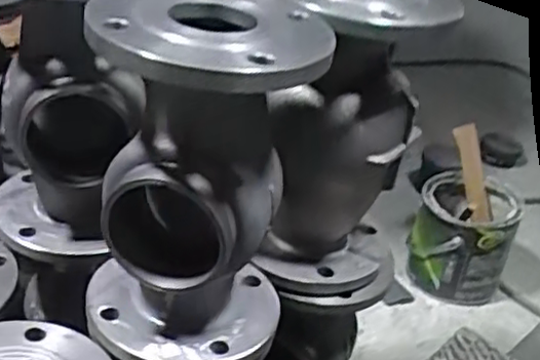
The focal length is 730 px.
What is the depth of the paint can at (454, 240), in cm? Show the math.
Edge pixels: (488, 178), (453, 303)
Actual span ≈ 21.4 cm
Apparent span = √((488 - 453)² + (303 - 178)²) = 130 px
Distance from the camera = focal length · actual span / apparent span = 730 · 21.4 / 130 = 120.2 cm
